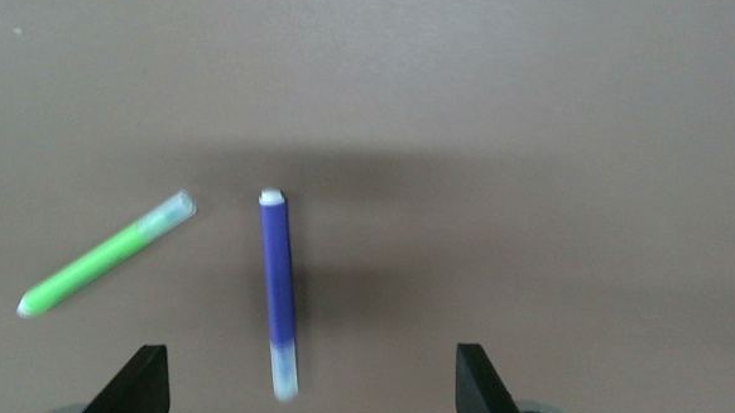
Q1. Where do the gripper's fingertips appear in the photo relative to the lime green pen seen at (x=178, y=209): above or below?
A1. Below.

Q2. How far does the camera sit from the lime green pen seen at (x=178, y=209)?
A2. About 29.6 cm.

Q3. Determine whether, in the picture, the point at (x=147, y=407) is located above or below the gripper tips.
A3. Below.

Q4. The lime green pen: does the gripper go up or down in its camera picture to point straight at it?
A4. Up.

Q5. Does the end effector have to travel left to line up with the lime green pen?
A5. Yes.

